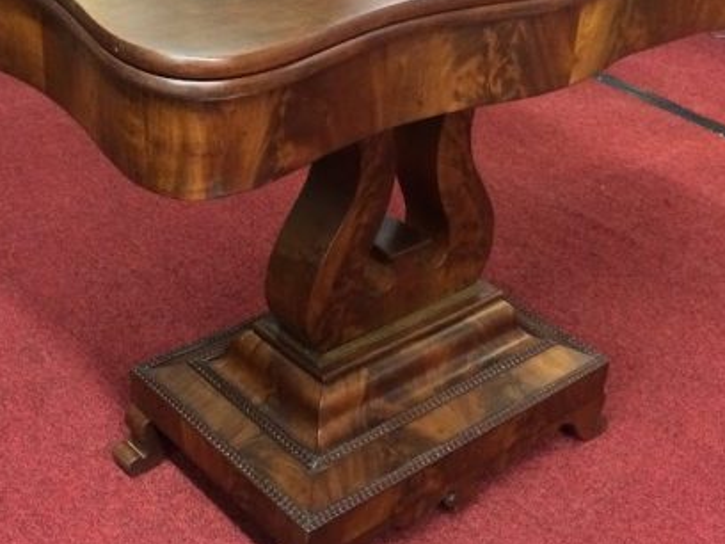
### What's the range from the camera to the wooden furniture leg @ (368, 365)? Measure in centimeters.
204.4 centimeters.

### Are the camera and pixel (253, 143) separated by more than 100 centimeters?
Yes.

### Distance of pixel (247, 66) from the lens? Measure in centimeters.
157.8 centimeters.

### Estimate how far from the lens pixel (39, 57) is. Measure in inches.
69.3 inches.

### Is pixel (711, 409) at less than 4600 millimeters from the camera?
Yes.

